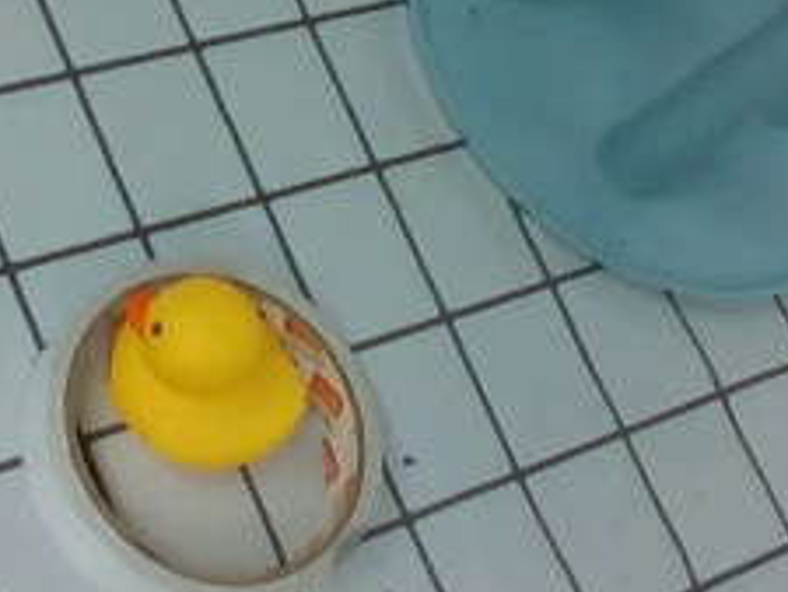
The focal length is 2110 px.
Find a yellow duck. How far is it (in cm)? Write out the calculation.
Position in the image: (208, 383)
Opposite edges: (144, 292), (255, 458)
Size in the image = sqrt((255 - 144)^2 + (458 - 292)^2) = 200 px
Actual size ≈ 5.2 cm
Depth = focal length * actual size / size in the image = 2110 * 5.2 / 200 = 54.9 cm
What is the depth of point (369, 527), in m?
0.560
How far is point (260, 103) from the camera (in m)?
0.599
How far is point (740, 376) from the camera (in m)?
0.641
